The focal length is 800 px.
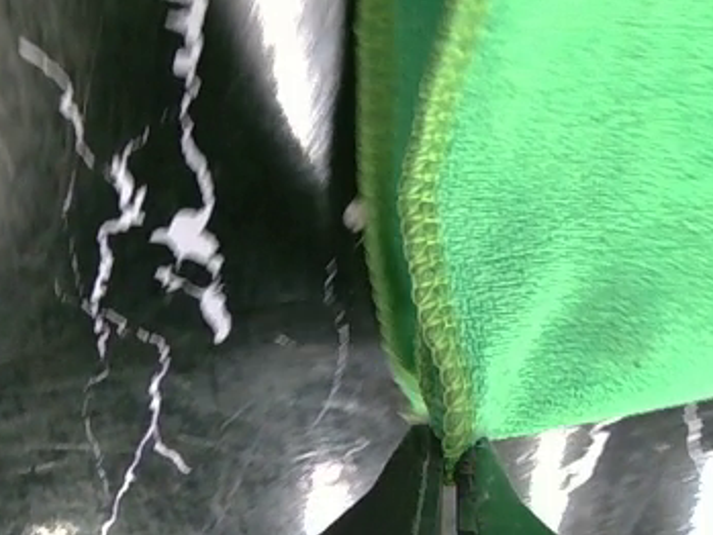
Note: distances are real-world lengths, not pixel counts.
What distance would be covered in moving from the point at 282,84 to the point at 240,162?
1.5cm

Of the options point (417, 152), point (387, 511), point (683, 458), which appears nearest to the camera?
point (387, 511)

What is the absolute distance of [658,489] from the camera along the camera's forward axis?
0.693ft

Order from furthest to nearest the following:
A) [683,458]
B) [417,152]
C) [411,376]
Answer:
[683,458] > [411,376] > [417,152]

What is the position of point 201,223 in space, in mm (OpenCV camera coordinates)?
(-27, -7, 146)

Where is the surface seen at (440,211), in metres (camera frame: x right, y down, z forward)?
(0.015, -0.010, 0.146)

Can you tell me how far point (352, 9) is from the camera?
0.137 meters

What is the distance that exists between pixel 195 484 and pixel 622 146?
4.37 inches

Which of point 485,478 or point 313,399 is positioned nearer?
point 485,478

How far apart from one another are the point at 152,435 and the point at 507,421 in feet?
0.234

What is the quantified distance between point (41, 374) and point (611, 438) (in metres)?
0.133

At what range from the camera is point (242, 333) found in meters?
0.157

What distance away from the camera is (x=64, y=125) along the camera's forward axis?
13.4cm

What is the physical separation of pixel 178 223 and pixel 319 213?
0.081 ft

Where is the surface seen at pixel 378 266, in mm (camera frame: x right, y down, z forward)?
(5, 0, 157)

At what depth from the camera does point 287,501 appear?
0.583 feet

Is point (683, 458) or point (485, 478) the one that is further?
point (683, 458)

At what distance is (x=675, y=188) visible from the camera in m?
0.156

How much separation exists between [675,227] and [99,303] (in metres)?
0.112

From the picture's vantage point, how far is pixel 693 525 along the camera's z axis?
224mm

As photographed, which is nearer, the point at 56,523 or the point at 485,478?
the point at 485,478

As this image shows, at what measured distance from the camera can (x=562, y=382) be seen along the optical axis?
0.161 meters

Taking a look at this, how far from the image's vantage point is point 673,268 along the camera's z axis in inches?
6.30
